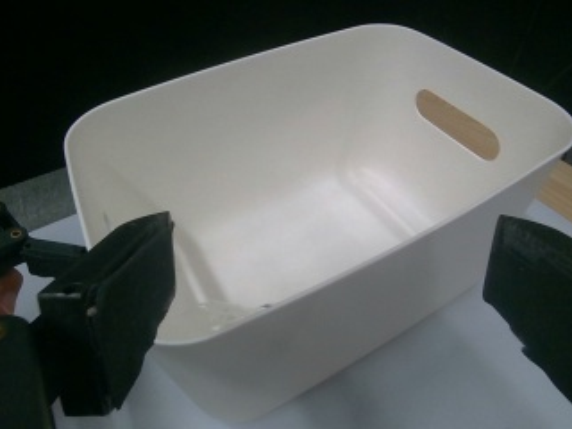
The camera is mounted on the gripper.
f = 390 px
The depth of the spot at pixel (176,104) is 26.9 centimeters.
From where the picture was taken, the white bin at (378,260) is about 15.8 centimeters away.
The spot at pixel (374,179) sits 38.0 centimeters from the camera.
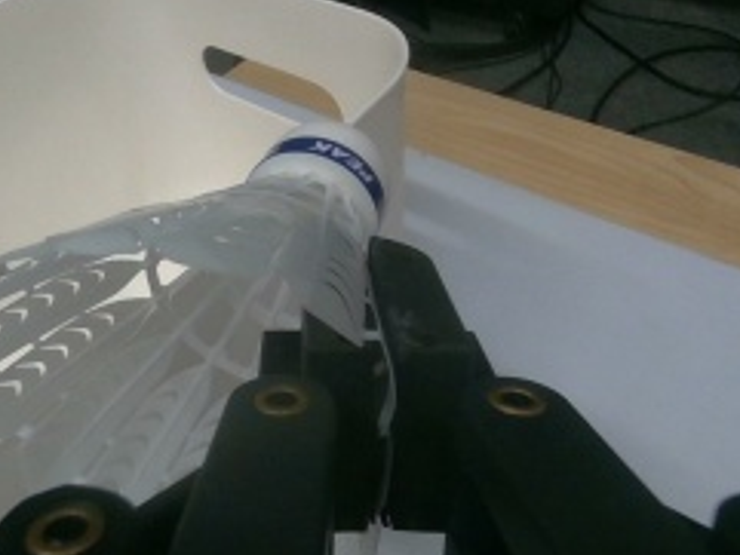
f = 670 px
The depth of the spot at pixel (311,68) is 25.9 centimeters.
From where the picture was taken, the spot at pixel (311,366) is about 8.1 centimeters away.
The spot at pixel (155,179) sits 35.5 centimeters from the camera.
